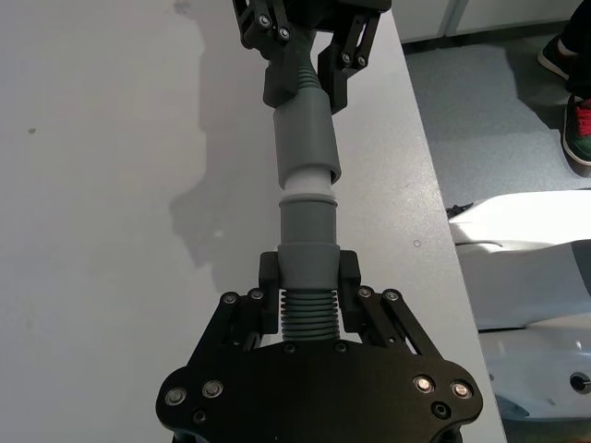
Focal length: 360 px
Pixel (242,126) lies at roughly 31 cm from the camera.
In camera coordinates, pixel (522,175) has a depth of 103 cm.
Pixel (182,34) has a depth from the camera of 37 cm.
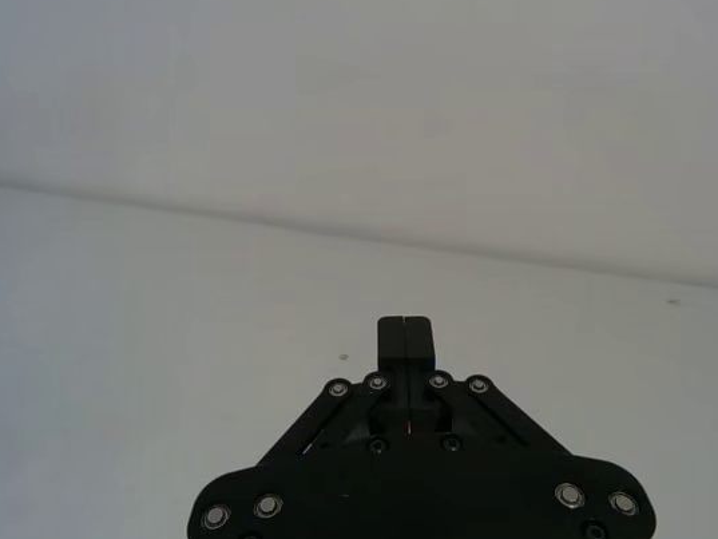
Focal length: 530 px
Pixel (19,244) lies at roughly 50 cm from the camera.
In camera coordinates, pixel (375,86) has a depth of 44 cm.
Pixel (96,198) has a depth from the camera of 60 cm.
